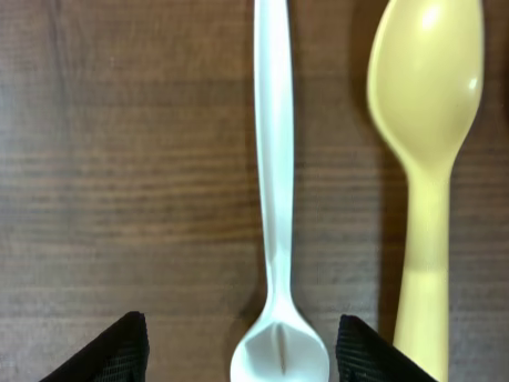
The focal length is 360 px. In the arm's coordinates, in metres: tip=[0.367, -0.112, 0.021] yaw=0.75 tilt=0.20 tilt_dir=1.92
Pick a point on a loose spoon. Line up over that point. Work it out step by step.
Loose spoon: at (275, 200)
Where the gripper would land: (234, 277)
Gap right in the picture ≈ 0.013 m
Gap up in the picture ≈ 0.027 m
Picture right, in the arm's axes = (cos(yaw), sin(yaw)) = (cos(0.75), sin(0.75)) = (0.732, 0.682)
Picture up, in the arm's axes = (-sin(yaw), cos(yaw)) = (-0.682, 0.732)
Move = gap right × picture right + gap up × picture up = 0.013 × (0.732, 0.682) + 0.027 × (-0.682, 0.732) = (-0.009, 0.029) m
New position = tip + move = (0.367, -0.112) + (-0.009, 0.029) = (0.358, -0.083) m
Length of the move = √((-0.009)² + 0.029²) = 0.030 m
Lined up before the move (within 0.02 m)? 0.030 ≥ 0.02, so no
